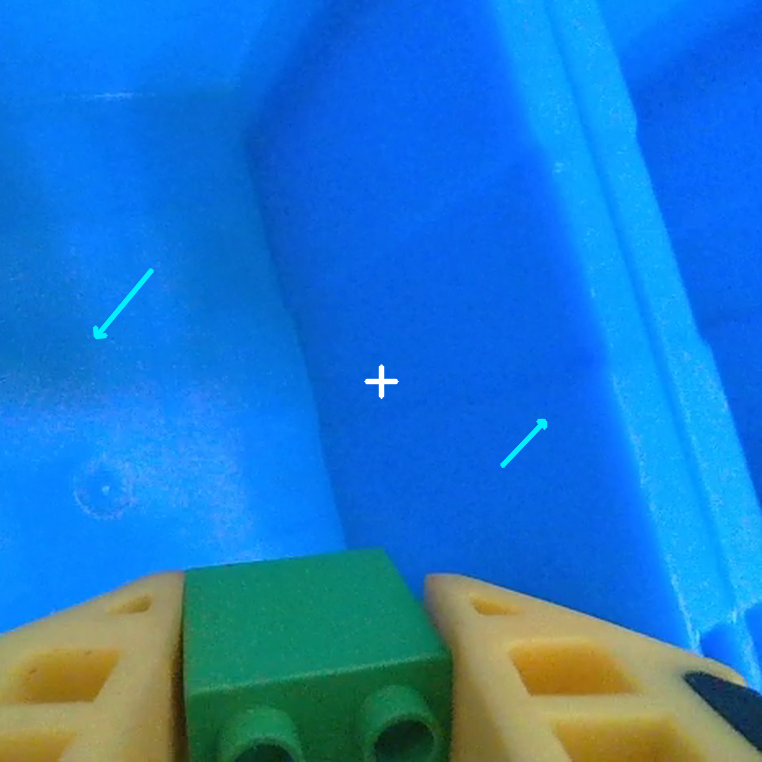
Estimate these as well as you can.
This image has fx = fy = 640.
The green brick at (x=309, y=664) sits 0.9 inches from the gripper's fingertips.
